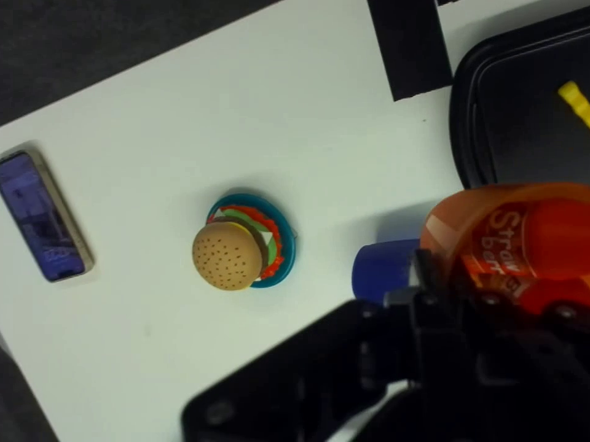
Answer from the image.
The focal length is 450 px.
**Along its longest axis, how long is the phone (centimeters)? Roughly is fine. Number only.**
15

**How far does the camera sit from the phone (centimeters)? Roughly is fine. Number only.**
51

